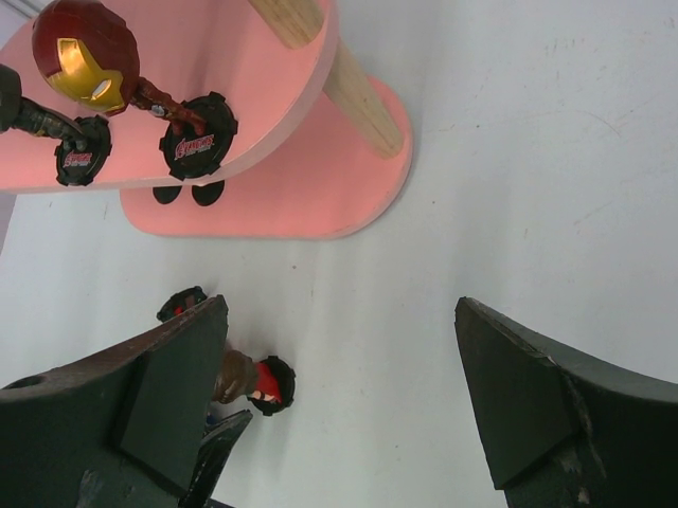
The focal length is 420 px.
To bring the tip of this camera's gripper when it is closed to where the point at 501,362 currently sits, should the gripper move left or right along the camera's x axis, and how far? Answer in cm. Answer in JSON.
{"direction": "right", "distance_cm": 4.1}

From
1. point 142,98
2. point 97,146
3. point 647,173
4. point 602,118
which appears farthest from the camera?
point 602,118

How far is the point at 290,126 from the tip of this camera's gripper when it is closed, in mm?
139

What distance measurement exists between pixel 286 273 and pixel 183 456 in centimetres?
33.8

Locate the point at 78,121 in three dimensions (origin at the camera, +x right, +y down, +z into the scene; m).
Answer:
(-0.201, -0.103, 0.310)

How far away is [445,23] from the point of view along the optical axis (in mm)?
426

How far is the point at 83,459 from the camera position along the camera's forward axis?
2.66 inches

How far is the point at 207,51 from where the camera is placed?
0.909 ft

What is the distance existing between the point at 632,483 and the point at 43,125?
13.86 inches

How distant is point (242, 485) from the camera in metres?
0.414

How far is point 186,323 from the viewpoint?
11.3 centimetres

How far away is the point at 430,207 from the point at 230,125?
21.2 cm

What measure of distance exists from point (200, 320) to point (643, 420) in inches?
4.17

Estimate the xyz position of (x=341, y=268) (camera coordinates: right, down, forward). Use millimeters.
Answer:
(-2, 11, 418)

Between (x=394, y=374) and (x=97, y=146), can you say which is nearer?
(x=97, y=146)

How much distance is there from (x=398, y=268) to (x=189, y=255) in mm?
269

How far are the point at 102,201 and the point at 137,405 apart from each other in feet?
2.016

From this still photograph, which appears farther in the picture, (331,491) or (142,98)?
(331,491)

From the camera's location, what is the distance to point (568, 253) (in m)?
0.335

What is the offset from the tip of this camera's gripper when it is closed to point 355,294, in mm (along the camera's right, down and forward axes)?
(12, 20, 256)

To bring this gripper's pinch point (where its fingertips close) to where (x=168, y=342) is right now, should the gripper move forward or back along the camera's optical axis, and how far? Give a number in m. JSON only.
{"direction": "back", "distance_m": 0.050}

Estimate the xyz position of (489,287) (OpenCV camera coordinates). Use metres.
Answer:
(0.126, 0.026, 0.356)

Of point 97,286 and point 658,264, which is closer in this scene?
point 658,264

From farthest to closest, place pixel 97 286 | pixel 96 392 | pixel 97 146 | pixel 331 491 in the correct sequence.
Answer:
1. pixel 97 286
2. pixel 331 491
3. pixel 97 146
4. pixel 96 392

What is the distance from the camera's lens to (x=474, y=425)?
0.338 meters

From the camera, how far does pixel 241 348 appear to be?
1.471 feet

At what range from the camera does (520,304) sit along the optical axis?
1.123 ft
